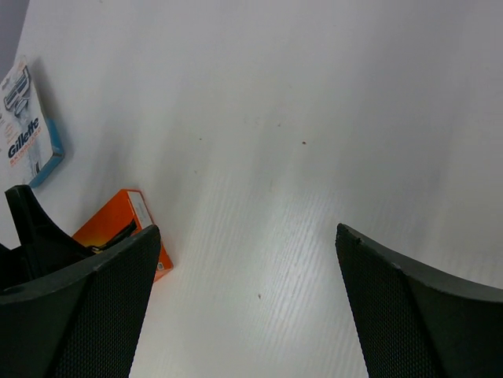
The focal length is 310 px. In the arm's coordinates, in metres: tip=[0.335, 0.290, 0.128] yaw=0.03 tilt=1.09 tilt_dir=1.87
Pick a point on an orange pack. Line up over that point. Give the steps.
Orange pack: pixel (124, 216)
Spot straight below the gripper: (312, 234)
Error right in the image ≈ -0.193 m
Error up in the image ≈ 0.022 m
Image right, in the arm's axes = (cos(yaw), sin(yaw)) = (cos(0.03), sin(0.03)) = (1.000, 0.030)
Image up, in the arm's axes = (-sin(yaw), cos(yaw)) = (-0.030, 1.000)
Move = error right × image right + error up × image up = -0.193 × (1.000, 0.030) + 0.022 × (-0.030, 1.000) = (-0.194, 0.016) m
New position = tip + move = (0.335, 0.290) + (-0.194, 0.016) = (0.141, 0.306) m
Length of the move = √((-0.194)² + 0.016²) = 0.195 m
Lined up to begin with (within 0.02 m)? 0.195 ≥ 0.02, so no
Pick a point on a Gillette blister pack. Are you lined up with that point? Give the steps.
Gillette blister pack: pixel (32, 151)
Spot straight below the gripper: (312, 234)
Error right in the image ≈ -0.383 m
Error up in the image ≈ 0.119 m
Image right, in the arm's axes = (cos(yaw), sin(yaw)) = (cos(0.03), sin(0.03)) = (1.000, 0.030)
Image up, in the arm's axes = (-sin(yaw), cos(yaw)) = (-0.030, 1.000)
Move = error right × image right + error up × image up = -0.383 × (1.000, 0.030) + 0.119 × (-0.030, 1.000) = (-0.387, 0.108) m
New position = tip + move = (0.335, 0.290) + (-0.387, 0.108) = (-0.052, 0.398) m
Length of the move = √((-0.387)² + 0.108²) = 0.402 m
Lined up (within 0.02 m)? 0.402 ≥ 0.02, so no
